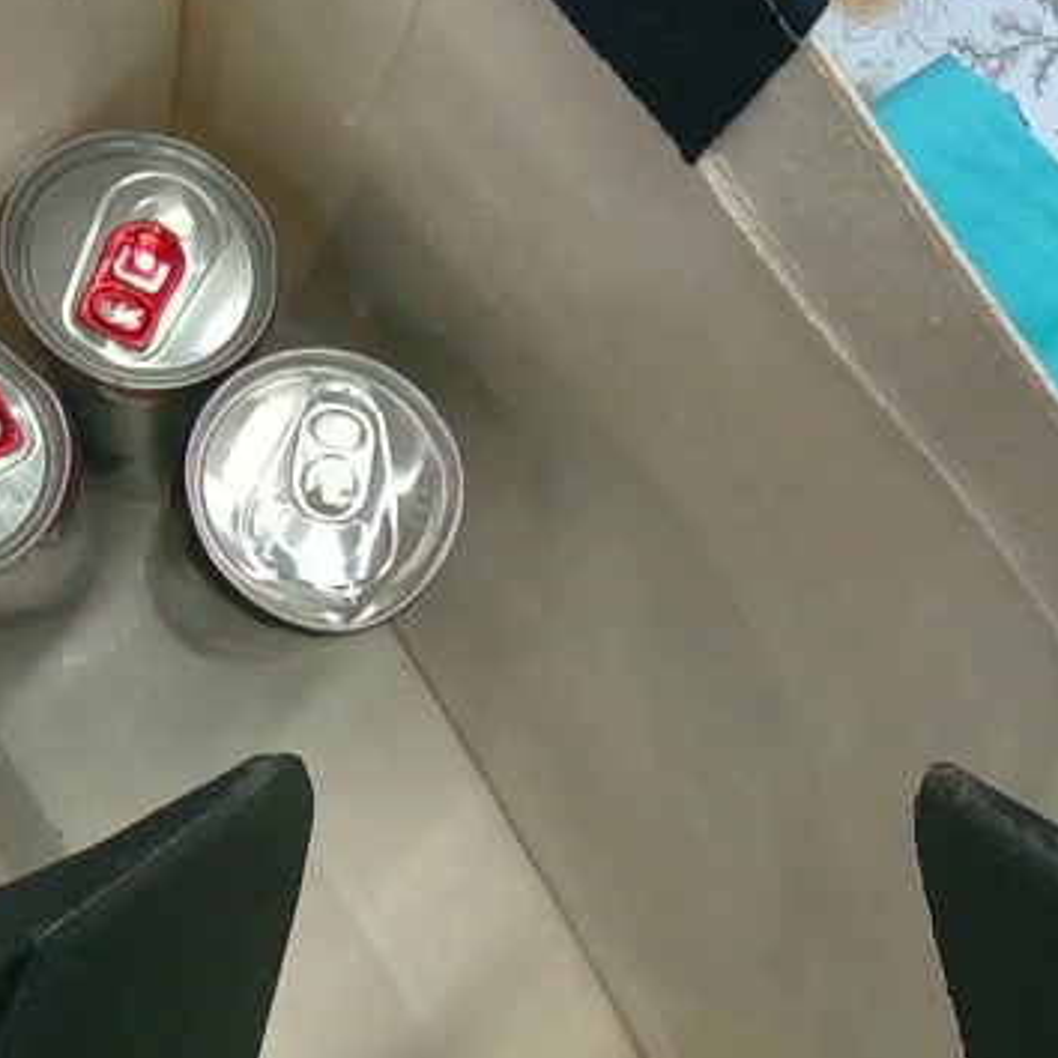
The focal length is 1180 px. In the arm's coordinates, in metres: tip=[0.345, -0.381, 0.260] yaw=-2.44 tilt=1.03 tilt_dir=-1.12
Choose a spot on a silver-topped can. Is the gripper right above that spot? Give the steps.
Silver-topped can: pixel (135, 240)
Going straight down, the gripper lands at: (317, 767)
Error right in the image ≈ -0.059 m
Error up in the image ≈ 0.102 m
Image right, in the arm's axes = (cos(yaw), sin(yaw)) = (cos(-2.44), sin(-2.44)) = (-0.764, -0.645)
Image up, in the arm's axes = (-sin(yaw), cos(yaw)) = (0.645, -0.764)
Move = error right · image right + error up · image up = -0.059 · (-0.764, -0.645) + 0.102 · (0.645, -0.764) = (0.111, -0.040) m
New position = tip + move = (0.345, -0.381) + (0.111, -0.040) = (0.456, -0.421) m
Length of the move = √(0.111² + (-0.040)²) = 0.118 m
Lined up (within 0.02 m)? 0.118 ≥ 0.02, so no
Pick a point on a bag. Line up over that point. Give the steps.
Bag: pixel (799, 551)
Going straight down, the gripper lands at: (317, 767)
Error right in the image ≈ 0.060 m
Error up in the image ≈ 0.041 m
Image right, in the arm's axes = (cos(yaw), sin(yaw)) = (cos(-2.44), sin(-2.44)) = (-0.764, -0.645)
Image up, in the arm's axes = (-sin(yaw), cos(yaw)) = (0.645, -0.764)
Move = error right · image right + error up · image up = 0.060 · (-0.764, -0.645) + 0.041 · (0.645, -0.764) = (-0.019, -0.070) m
New position = tip + move = (0.345, -0.381) + (-0.019, -0.070) = (0.326, -0.451) m
Length of the move = √((-0.019)² + (-0.070)²) = 0.073 m
Lined up before the move (within 0.02 m)? 0.073 ≥ 0.02, so no
